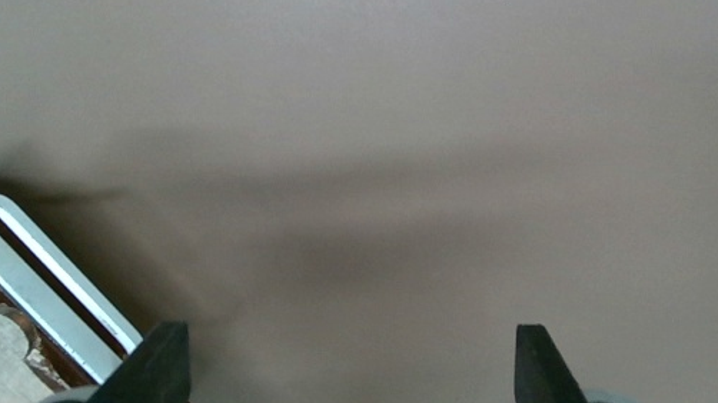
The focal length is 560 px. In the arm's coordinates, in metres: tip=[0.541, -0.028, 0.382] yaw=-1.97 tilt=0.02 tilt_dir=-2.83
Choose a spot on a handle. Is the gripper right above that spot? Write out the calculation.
Handle: pixel (50, 279)
Going straight down, the gripper lands at: (368, 110)
Error right in the image ≈ -0.232 m
Error up in the image ≈ -0.097 m
Image right, in the arm's axes = (cos(yaw), sin(yaw)) = (cos(-1.97), sin(-1.97)) = (-0.389, -0.921)
Image up, in the arm's axes = (-sin(yaw), cos(yaw)) = (0.921, -0.389)
Move = error right * image right + error up * image up = -0.232 * (-0.389, -0.921) + (-0.097) * (0.921, -0.389) = (0.001, 0.251) m
New position = tip + move = (0.541, -0.028) + (0.001, 0.251) = (0.542, 0.223) m
Length of the move = sqrt(0.001^2 + 0.251^2) = 0.251 m
Lined up (within 0.02 m)? 0.251 >= 0.02, so no
